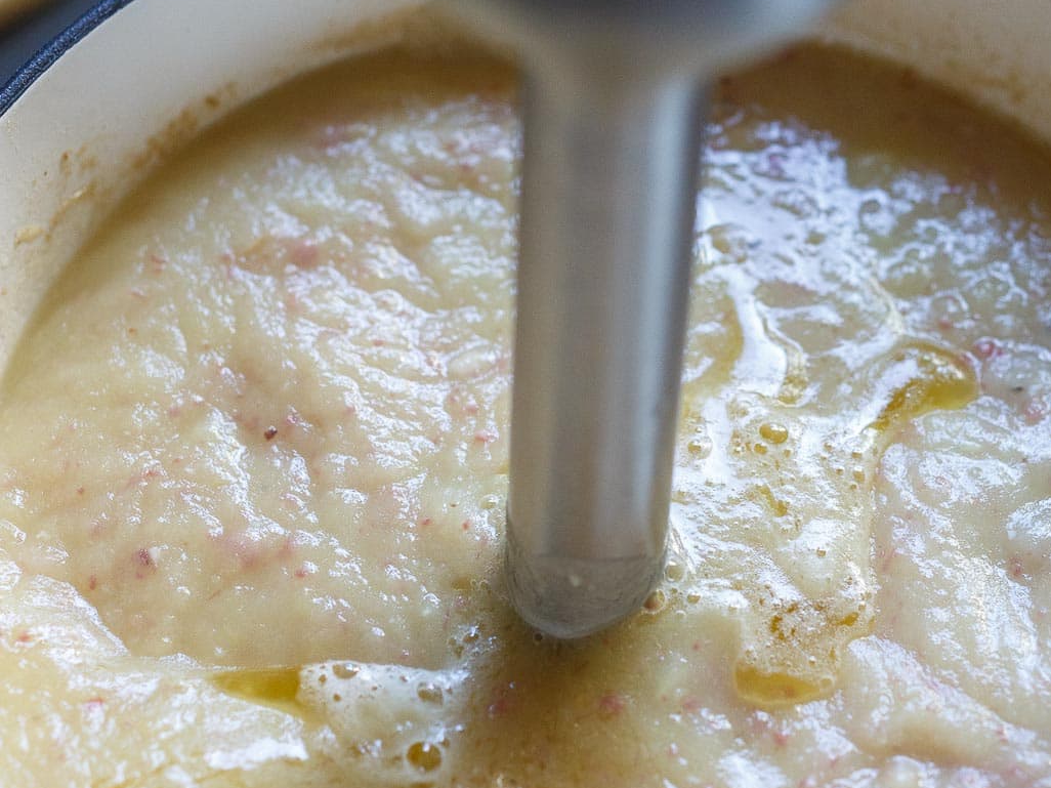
**Question:** At what distance from the camera does the stainless steel blender shaft located at x=601, y=342 appear?
**Answer:** 49.9 cm

**Question:** How wide must the gripper open to fit around the stainless steel blender shaft located at x=601, y=342?
**Answer:** 2.7 cm

